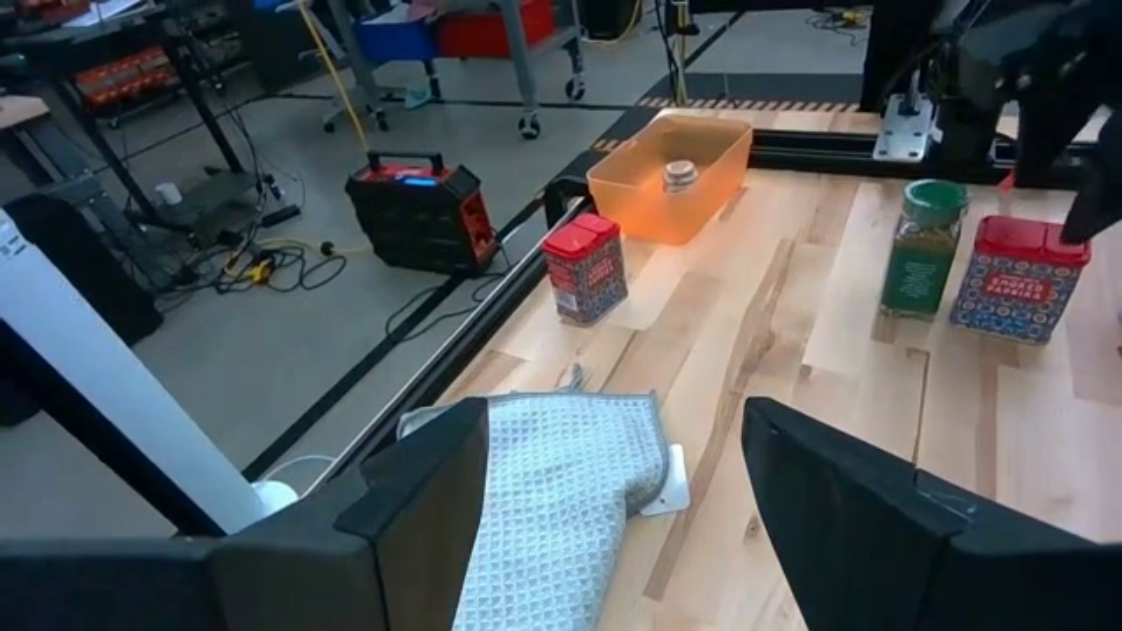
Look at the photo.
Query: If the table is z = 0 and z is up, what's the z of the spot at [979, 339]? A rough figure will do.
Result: 0 centimeters
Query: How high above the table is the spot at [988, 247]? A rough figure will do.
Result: 8 centimeters
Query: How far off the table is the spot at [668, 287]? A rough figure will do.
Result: 0 centimeters
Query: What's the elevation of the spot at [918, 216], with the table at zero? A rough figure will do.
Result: 10 centimeters
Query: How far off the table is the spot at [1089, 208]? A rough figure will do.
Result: 13 centimeters
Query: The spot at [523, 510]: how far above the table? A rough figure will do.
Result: 3 centimeters
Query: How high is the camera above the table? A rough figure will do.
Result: 35 centimeters
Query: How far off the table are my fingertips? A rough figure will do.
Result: 27 centimeters
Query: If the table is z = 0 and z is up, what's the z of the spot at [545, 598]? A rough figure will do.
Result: 2 centimeters
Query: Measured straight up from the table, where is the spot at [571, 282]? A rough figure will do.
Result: 5 centimeters
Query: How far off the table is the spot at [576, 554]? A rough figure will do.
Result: 3 centimeters
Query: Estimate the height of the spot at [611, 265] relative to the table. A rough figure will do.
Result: 5 centimeters
